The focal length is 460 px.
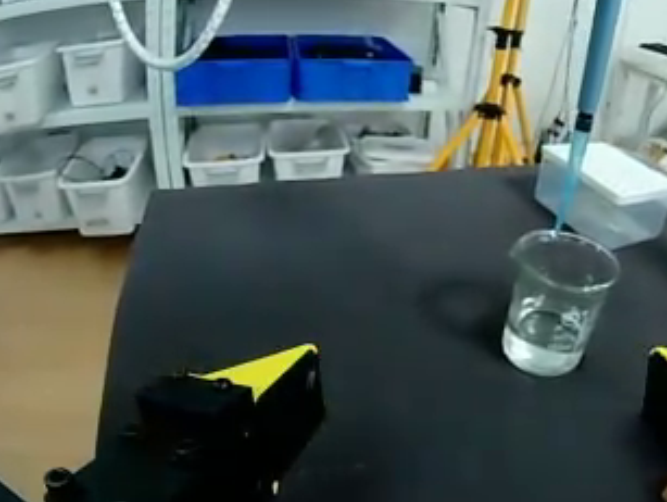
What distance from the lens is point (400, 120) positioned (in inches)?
84.61

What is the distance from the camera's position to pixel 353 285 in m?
0.37

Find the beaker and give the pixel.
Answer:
(559,300)

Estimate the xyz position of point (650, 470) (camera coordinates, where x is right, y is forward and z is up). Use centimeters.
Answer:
(17.0, 20.0, -13.9)

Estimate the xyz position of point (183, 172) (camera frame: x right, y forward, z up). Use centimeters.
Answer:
(-59.0, 168.6, 27.3)

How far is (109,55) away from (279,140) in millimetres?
818

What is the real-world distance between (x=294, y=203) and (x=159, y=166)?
1.34 meters

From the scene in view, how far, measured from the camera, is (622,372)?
0.27m

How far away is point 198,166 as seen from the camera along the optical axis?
5.311 ft

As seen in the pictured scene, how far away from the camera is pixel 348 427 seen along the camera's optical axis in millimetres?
256

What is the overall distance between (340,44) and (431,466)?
6.393 ft

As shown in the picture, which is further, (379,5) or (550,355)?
(379,5)

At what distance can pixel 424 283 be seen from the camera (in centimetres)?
36.6

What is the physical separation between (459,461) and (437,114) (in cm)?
204.8

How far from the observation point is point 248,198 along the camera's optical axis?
48.3cm

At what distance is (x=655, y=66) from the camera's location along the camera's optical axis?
1.71m

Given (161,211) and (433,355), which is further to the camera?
(161,211)

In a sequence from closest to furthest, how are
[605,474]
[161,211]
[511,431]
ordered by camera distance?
[605,474] → [511,431] → [161,211]
